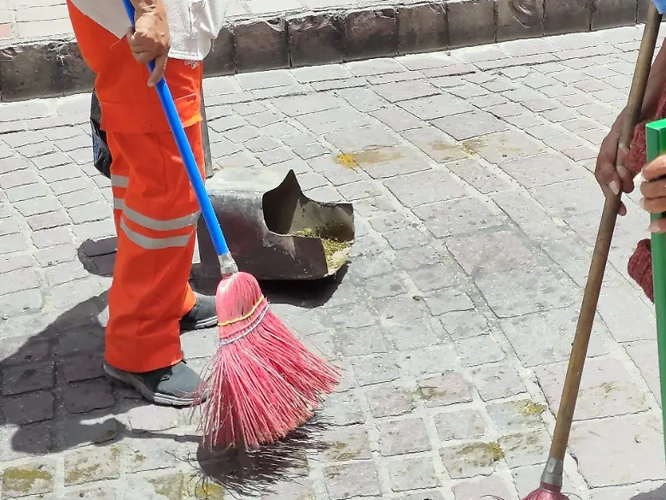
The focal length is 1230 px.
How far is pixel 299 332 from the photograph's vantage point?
387 cm

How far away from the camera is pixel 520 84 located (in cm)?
584

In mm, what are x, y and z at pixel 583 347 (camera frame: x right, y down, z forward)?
(499, 194, 2437)

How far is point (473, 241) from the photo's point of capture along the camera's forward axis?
14.2ft

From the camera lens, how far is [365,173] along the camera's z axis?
4.92 metres

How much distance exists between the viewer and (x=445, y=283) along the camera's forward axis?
407 cm

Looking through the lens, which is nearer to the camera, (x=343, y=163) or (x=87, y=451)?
(x=87, y=451)

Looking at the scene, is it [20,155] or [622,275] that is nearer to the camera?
[622,275]

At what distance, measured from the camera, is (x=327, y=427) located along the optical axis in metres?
3.40

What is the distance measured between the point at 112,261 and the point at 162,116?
1175 millimetres

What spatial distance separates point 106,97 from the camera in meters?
3.25

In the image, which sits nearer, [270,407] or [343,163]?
[270,407]

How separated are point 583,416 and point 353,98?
276 cm

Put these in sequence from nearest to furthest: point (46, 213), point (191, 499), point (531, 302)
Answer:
point (191, 499) → point (531, 302) → point (46, 213)

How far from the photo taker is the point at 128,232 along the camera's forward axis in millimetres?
3444

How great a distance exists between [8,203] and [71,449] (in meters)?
1.70

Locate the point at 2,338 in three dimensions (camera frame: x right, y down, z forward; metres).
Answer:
(-1.03, 0.28, 3.89)

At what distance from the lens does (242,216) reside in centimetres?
402

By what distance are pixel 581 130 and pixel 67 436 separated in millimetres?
2716

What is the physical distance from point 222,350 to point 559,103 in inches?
109

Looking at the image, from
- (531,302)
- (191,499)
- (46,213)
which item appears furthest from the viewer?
(46,213)

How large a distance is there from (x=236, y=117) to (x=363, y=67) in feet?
3.05

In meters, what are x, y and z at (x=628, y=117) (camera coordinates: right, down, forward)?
(0.58, -0.26, 2.38)
